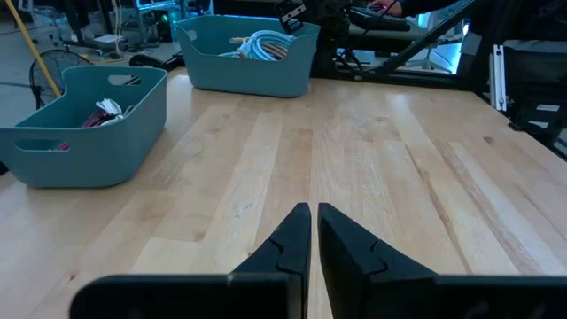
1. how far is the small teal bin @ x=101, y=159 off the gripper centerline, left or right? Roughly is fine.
20 centimetres left
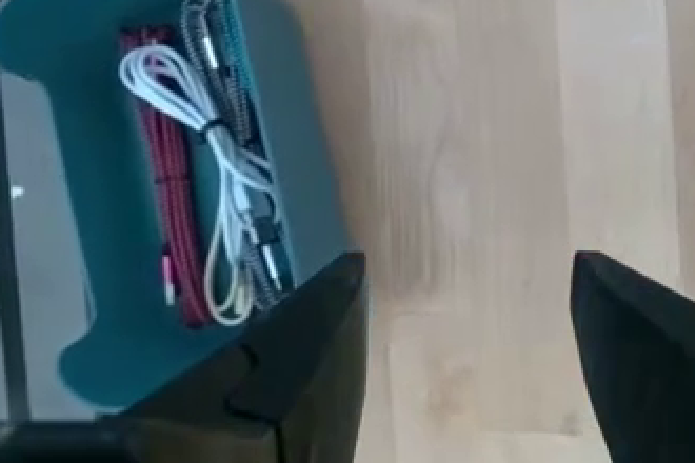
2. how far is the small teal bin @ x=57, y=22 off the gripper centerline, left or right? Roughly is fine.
18 centimetres left
